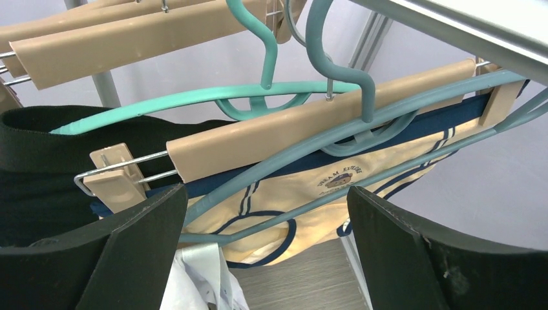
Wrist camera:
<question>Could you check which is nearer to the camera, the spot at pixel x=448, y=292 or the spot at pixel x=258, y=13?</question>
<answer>The spot at pixel x=448, y=292</answer>
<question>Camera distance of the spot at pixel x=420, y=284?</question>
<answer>About 7.9cm</answer>
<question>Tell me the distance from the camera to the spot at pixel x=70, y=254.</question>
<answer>About 6.5cm</answer>
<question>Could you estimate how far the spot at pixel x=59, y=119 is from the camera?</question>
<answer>About 15.7cm</answer>
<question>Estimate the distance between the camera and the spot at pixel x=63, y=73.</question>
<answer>About 17.8cm</answer>
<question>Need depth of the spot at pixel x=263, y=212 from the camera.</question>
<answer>About 23.9cm</answer>
